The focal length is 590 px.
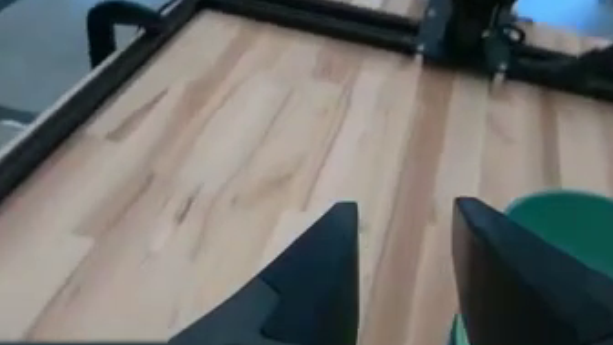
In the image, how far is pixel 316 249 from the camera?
83mm

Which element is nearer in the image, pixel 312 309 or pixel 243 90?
pixel 312 309

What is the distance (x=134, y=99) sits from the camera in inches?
25.87

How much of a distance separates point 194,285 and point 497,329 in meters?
0.422

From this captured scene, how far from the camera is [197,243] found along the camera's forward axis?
0.515 meters

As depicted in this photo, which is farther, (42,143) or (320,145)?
(320,145)

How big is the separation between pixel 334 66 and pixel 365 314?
367 millimetres

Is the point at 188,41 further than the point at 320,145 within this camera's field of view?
Yes

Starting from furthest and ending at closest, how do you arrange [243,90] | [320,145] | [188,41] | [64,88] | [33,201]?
[64,88] → [188,41] → [243,90] → [320,145] → [33,201]

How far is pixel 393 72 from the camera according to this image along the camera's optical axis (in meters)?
0.748

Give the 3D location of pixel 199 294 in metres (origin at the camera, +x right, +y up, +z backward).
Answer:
(-0.082, -0.094, -0.476)

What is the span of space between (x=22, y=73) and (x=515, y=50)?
6.230 feet

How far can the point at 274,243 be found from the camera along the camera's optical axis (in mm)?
522

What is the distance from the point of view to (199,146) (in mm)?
607

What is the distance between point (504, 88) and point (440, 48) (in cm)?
9.8

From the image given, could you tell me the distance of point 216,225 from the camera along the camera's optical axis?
0.531m

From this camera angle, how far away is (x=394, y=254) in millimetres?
525

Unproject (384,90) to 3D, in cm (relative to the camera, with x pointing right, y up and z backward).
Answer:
(9.6, 10.1, -71.7)

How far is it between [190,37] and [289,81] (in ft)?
0.508

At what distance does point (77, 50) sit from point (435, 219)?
2.073 m

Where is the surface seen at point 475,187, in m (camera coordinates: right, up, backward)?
(0.173, -0.015, -0.598)

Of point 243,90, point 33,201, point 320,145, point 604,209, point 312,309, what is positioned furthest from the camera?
point 243,90

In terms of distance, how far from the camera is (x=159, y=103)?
2.151 feet
